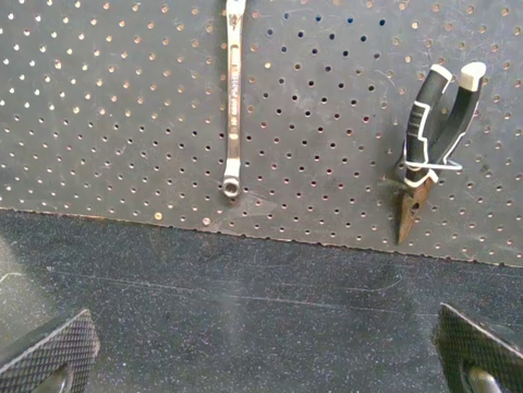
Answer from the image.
[request] how far ahead along the gripper direction is the pegboard located at (81,109)
A) 26.2 cm B) 17.0 cm
[reply] A
[request] Relative to the hand, does the pegboard located at (81,109) fall on the left or right?
A) right B) left
[reply] B
